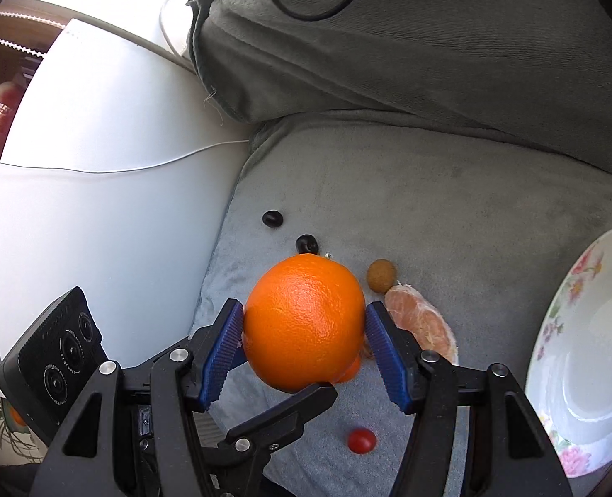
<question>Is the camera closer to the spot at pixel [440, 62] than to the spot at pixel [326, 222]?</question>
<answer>Yes.</answer>
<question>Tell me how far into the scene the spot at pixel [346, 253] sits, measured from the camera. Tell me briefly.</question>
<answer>Estimated at 23.7 cm.</answer>
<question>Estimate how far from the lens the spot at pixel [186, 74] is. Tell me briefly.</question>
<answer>Roughly 27.5 cm from the viewpoint.</answer>
